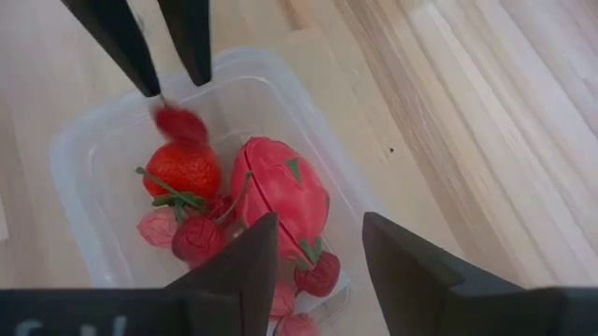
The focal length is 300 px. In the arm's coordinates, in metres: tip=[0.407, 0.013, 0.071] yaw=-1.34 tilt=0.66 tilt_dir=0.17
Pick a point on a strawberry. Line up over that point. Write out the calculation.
Strawberry: pixel (316, 280)
Where the gripper would land: (315, 232)
Error right in the image ≈ 0.003 m
Error up in the image ≈ -0.023 m
Image right, in the arm's axes = (cos(yaw), sin(yaw)) = (cos(-1.34), sin(-1.34)) = (0.229, -0.973)
Image up, in the arm's axes = (-sin(yaw), cos(yaw)) = (0.973, 0.229)
Move = error right × image right + error up × image up = 0.003 × (0.229, -0.973) + (-0.023) × (0.973, 0.229) = (-0.022, -0.008) m
Target = tip + move = (0.407, 0.013) + (-0.022, -0.008) = (0.385, 0.005) m
Length of the move = √((-0.022)² + (-0.008)²) = 0.023 m
Lined up before moving (within 0.02 m)? 0.023 ≥ 0.02, so no
